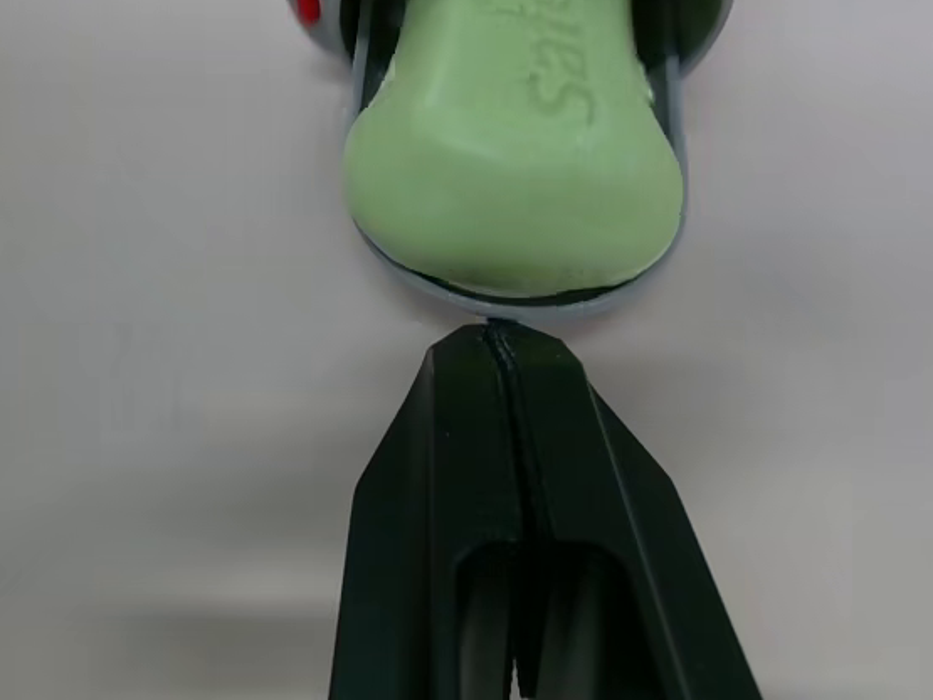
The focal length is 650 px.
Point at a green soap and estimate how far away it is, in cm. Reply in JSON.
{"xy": [513, 169], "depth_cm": 8.1}
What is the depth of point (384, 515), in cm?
6.2
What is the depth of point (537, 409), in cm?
6.9
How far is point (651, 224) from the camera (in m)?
0.088
